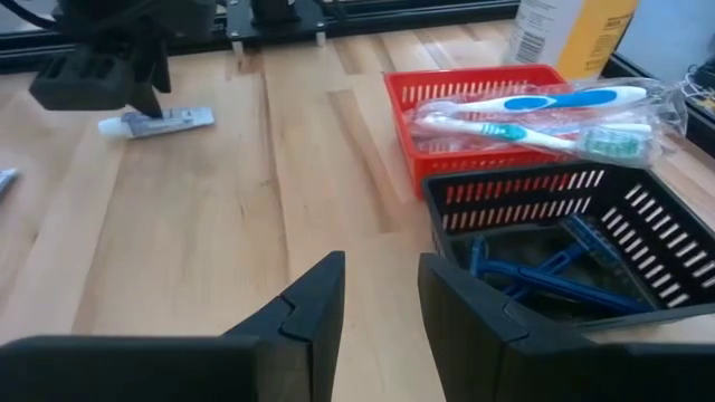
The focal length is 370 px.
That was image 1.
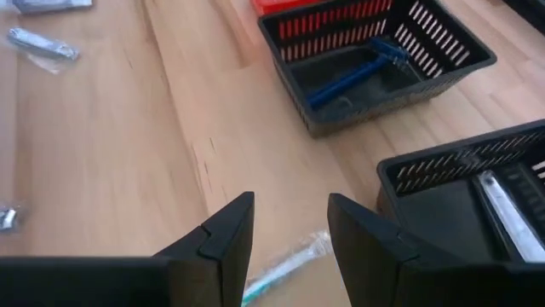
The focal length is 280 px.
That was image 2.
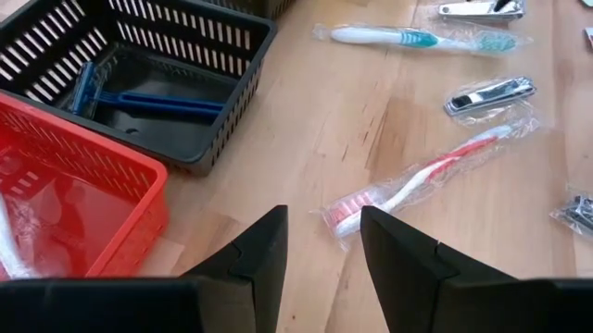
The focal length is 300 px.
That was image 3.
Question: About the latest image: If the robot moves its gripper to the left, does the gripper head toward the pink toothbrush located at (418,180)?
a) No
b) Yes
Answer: a

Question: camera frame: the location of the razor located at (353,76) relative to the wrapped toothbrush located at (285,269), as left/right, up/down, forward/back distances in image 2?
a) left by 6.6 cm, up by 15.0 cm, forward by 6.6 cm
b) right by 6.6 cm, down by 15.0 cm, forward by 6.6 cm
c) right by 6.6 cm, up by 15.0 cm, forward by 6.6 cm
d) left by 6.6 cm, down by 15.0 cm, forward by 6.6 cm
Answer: c

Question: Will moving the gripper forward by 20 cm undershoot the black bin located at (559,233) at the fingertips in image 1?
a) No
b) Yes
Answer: a

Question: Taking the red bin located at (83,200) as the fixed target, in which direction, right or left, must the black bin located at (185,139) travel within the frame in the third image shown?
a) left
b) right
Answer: a

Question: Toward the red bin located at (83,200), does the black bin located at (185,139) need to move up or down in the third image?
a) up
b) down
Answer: b

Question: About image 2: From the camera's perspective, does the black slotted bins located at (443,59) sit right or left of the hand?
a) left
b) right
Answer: b

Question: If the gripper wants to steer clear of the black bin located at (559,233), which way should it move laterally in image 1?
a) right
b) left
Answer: b

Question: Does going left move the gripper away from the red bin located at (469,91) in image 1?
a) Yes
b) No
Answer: a

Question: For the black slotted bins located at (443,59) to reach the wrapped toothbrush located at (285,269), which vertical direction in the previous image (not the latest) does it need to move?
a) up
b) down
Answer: b

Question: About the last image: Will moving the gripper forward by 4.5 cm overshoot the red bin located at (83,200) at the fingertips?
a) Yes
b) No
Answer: b

